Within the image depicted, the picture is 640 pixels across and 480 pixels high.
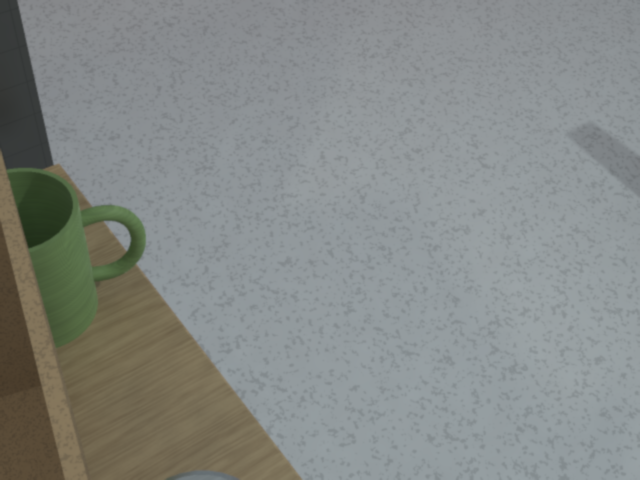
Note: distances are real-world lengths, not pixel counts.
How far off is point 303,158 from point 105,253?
1.454m

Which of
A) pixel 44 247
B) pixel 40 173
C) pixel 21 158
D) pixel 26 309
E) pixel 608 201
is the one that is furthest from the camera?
pixel 608 201

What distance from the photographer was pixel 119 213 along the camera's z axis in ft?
1.735

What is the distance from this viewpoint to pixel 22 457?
498mm

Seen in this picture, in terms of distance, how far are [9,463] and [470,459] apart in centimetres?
117.0

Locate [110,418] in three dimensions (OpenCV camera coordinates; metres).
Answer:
(-0.125, 0.107, 0.521)

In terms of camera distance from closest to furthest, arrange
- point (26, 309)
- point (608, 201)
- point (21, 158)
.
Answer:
1. point (26, 309)
2. point (21, 158)
3. point (608, 201)

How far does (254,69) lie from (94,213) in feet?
5.860

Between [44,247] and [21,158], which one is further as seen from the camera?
[21,158]

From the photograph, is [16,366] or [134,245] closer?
[16,366]

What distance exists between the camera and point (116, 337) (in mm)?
560

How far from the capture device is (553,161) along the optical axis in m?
2.092

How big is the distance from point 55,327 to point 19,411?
5.4 centimetres

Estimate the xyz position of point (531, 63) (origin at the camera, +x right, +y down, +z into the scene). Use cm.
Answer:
(57.0, -47.6, 235.2)

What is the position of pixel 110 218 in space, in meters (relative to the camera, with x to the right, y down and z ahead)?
(-0.127, -0.013, 0.527)

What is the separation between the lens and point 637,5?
2.581m

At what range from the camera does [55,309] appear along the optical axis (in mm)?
527

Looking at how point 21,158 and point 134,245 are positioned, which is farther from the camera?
point 21,158

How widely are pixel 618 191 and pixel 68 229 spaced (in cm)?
175.6

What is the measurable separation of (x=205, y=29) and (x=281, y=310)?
97.2cm

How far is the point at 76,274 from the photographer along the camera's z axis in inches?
20.67

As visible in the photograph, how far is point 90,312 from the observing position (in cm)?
56.1

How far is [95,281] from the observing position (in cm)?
56.5
